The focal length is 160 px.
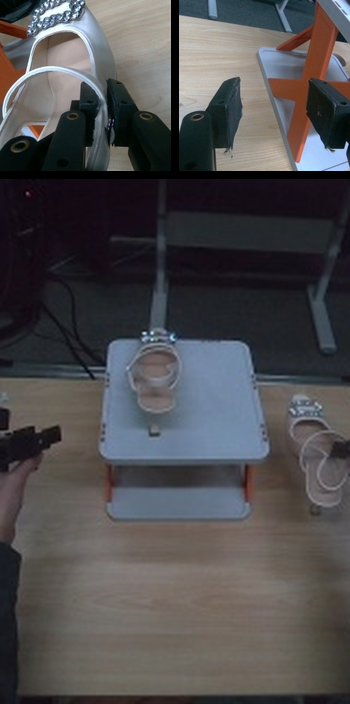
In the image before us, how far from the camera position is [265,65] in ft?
1.01

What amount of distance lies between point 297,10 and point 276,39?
1846 millimetres

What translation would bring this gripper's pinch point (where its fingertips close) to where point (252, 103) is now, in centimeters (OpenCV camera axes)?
(-2.6, 2.3, 14.6)

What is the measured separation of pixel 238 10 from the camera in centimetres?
150.0

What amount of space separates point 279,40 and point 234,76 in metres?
0.18

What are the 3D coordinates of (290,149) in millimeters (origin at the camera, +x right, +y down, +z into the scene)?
(38, 94, 229)

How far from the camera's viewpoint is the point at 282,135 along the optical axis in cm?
24.7

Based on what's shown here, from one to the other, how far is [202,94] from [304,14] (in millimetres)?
2077

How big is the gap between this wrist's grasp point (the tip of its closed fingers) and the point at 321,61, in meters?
0.09

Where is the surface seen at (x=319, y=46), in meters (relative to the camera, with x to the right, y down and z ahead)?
(0.063, -0.045, 0.179)

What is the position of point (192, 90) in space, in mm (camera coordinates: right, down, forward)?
(-110, 7, 231)

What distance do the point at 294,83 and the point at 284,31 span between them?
1.50 m

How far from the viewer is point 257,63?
1.035ft

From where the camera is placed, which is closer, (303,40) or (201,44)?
(201,44)

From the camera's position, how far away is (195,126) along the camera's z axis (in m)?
0.06

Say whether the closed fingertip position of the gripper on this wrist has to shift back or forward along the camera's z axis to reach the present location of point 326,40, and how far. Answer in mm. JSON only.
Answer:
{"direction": "forward", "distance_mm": 57}

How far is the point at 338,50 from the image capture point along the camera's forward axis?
1.608 ft

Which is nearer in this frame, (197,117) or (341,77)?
(197,117)

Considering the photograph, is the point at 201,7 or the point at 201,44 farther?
the point at 201,7

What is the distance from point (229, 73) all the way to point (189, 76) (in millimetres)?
66

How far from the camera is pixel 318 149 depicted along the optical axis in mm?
251

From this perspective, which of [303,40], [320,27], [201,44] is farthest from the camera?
[303,40]

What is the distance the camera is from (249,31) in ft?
1.20

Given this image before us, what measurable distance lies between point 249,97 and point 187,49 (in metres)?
0.14

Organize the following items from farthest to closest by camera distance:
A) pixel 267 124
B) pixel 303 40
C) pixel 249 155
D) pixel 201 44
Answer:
pixel 303 40 > pixel 201 44 > pixel 267 124 > pixel 249 155

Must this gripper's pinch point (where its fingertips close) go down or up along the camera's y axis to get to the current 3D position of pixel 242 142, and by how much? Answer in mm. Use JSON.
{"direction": "down", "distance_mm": 74}

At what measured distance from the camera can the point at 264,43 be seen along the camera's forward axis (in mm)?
363
